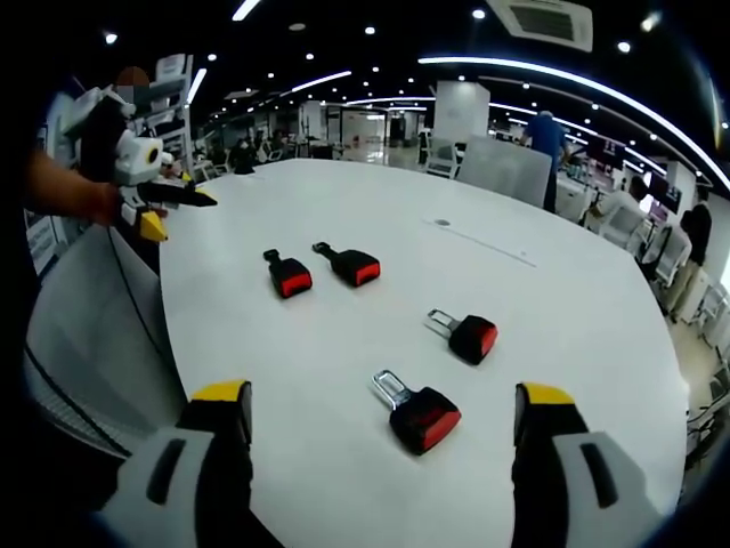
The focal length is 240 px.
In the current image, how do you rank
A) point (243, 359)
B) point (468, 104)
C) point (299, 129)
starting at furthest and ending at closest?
point (299, 129) > point (468, 104) > point (243, 359)

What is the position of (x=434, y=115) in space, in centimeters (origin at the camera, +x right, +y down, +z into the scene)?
(148.2, -401.0, 476.9)

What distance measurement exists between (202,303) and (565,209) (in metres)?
3.128

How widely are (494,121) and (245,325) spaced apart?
23.925 ft

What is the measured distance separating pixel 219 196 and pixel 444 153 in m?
3.059

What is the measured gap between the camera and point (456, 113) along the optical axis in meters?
4.452

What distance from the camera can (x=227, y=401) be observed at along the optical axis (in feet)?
0.266

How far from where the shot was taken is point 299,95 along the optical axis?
5.129 m

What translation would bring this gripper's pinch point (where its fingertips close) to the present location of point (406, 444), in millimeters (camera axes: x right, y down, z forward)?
(24, 77, 43)

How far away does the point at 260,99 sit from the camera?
4.798 metres

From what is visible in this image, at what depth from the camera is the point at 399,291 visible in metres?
0.344

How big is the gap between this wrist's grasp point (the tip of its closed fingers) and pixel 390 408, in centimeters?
9.5

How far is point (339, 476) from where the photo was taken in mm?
144

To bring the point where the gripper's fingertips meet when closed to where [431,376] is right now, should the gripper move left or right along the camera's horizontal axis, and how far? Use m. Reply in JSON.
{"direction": "right", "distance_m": 0.056}

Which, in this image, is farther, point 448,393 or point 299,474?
point 448,393

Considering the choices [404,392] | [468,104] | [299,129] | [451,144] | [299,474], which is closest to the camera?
[299,474]

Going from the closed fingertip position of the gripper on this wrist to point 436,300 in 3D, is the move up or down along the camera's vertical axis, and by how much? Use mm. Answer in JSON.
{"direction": "up", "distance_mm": 33}

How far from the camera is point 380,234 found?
1.639ft

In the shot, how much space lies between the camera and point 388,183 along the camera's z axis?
0.911m

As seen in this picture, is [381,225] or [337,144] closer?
[381,225]

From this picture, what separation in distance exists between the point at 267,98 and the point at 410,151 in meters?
4.351

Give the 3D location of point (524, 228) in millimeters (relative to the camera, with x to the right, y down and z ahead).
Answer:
(446, -151, 602)

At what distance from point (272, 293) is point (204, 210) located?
0.639 m

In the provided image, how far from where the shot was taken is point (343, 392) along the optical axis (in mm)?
213

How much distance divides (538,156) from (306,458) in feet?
4.215

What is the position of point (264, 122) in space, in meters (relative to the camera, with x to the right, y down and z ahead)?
(-3.046, -4.389, 5.171)

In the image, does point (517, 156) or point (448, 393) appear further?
point (517, 156)
